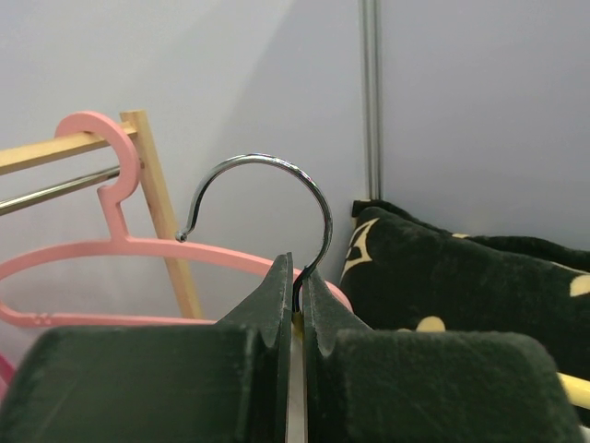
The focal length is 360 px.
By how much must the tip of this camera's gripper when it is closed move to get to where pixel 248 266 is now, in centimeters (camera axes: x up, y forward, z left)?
(-1.6, 15.4, 4.3)

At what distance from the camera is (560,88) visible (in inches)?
21.20

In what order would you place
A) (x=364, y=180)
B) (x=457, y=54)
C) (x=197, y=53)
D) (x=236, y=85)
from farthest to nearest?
(x=364, y=180)
(x=457, y=54)
(x=236, y=85)
(x=197, y=53)

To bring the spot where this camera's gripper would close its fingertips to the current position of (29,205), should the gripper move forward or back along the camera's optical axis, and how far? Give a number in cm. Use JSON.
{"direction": "forward", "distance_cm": 11.5}

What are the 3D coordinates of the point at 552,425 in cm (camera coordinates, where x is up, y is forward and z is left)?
(-1.6, 2.9, -2.0)

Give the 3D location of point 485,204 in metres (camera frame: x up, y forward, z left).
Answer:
(0.039, 0.682, -0.352)

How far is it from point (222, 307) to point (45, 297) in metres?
0.28

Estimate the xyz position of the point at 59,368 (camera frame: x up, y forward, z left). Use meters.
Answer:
(-0.013, 0.031, 0.021)

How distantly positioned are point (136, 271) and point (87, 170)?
164 millimetres

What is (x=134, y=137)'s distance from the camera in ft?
1.06

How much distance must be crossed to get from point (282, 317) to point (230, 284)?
59.4cm

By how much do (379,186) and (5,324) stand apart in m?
0.71

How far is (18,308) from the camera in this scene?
1.473 ft

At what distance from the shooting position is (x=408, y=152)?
76.3 cm

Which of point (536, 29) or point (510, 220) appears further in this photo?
point (510, 220)

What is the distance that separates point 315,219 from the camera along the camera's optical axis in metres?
0.76

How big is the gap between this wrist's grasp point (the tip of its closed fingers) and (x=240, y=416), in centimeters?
11.7

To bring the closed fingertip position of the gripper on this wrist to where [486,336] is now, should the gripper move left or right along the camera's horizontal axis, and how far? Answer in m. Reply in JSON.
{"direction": "right", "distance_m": 0.018}

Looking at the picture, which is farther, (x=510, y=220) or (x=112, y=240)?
(x=510, y=220)

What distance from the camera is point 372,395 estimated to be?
3.0 cm

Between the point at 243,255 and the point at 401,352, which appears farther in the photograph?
the point at 243,255

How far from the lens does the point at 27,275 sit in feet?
1.47

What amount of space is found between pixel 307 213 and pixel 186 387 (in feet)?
2.35

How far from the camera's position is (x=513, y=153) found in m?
0.62

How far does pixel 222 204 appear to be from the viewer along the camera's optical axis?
61.0 cm

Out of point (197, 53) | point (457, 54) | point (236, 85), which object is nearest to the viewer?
point (197, 53)

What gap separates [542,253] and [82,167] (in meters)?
0.69
